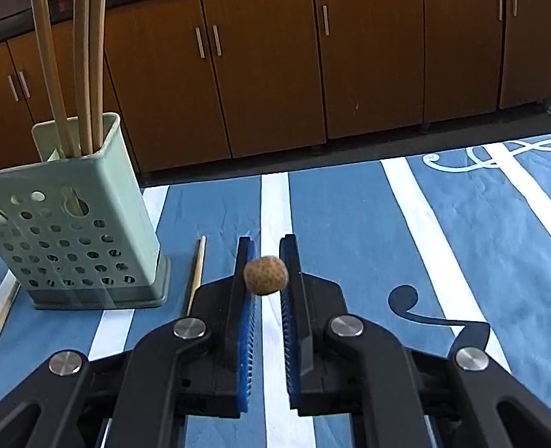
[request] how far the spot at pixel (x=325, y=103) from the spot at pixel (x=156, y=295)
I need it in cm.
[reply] 130.5
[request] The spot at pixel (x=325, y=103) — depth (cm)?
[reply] 147.8
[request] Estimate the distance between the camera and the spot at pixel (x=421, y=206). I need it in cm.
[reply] 37.1
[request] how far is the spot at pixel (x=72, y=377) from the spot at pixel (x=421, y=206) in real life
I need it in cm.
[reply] 35.7
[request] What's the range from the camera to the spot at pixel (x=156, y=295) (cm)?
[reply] 31.2
